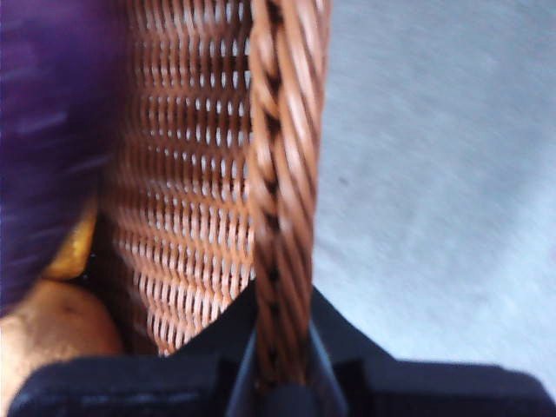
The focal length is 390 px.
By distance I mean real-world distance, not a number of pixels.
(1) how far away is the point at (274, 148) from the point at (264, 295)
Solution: 0.035 m
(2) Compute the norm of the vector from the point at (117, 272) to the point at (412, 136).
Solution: 0.219 m
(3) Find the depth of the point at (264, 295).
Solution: 0.094 m
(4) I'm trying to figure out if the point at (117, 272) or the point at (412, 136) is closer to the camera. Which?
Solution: The point at (117, 272)
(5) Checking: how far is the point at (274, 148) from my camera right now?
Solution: 0.088 m
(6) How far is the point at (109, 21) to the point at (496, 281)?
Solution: 0.291 m
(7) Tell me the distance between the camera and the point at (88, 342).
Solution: 0.189 m
